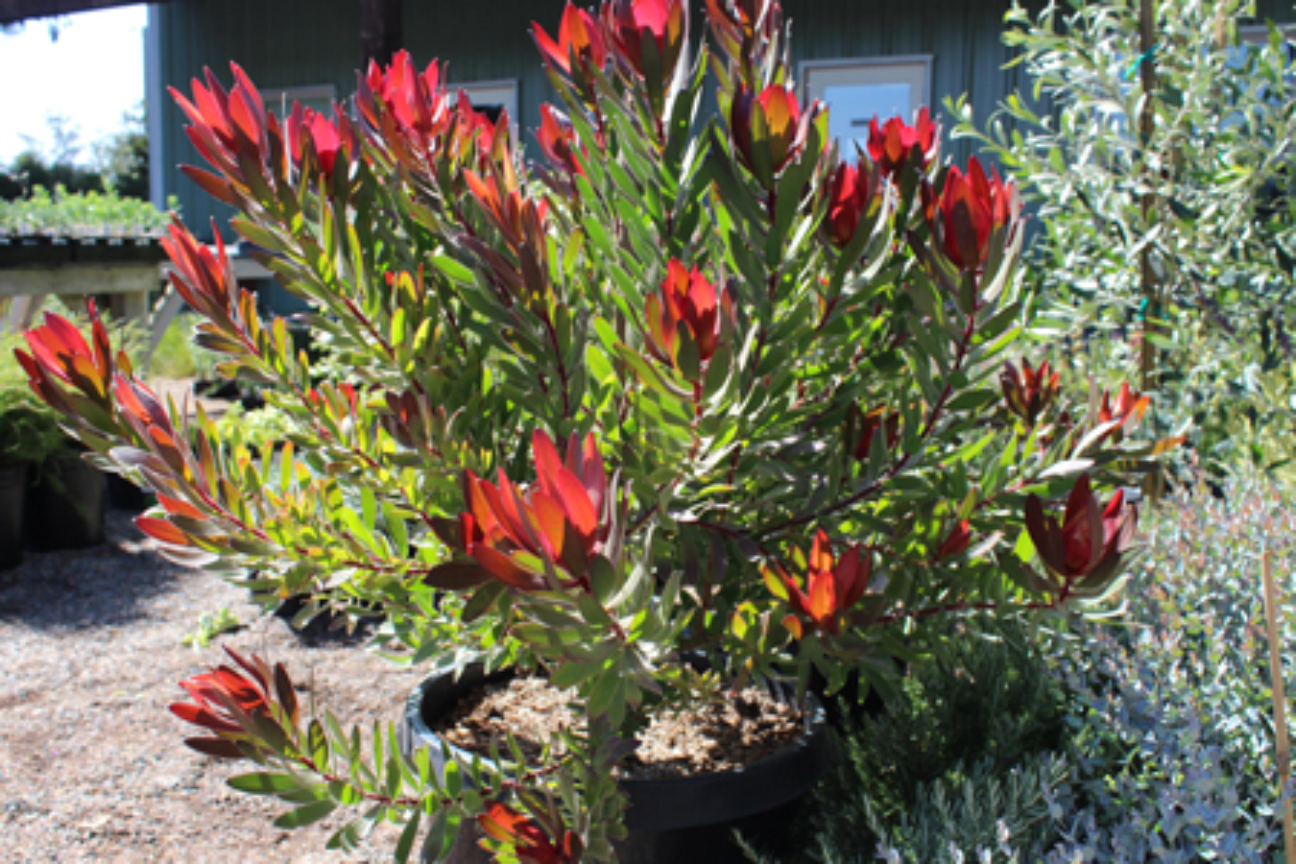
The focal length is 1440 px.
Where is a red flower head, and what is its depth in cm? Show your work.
Pixel: (534, 519)
Edges: (433, 583), (606, 476)
Apparent size = √((606 − 433)² + (583 − 476)²) = 203 px
Physical size ≈ 15.0 cm
Distance = focal length × physical size / apparent size = 1440 × 15.0 / 203 = 106.4 cm
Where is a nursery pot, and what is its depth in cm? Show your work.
Pixel: (64, 505)
Edges: (50, 551), (79, 456)
Apparent size = √((79 − 50)² + (551 − 456)²) = 99 px
Physical size ≈ 24.8 cm
Distance = focal length × physical size / apparent size = 1440 × 24.8 / 99 = 360.7 cm
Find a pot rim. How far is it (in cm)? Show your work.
Pixel: (660, 790)
Edges: (401, 721), (810, 784)
Apparent size = √((810 − 401)² + (784 − 721)²) = 414 px
Physical size ≈ 43.0 cm
Distance = focal length × physical size / apparent size = 1440 × 43.0 / 414 = 149.6 cm
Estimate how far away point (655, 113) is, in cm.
131.7
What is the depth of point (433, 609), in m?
1.493
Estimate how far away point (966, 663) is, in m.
1.805
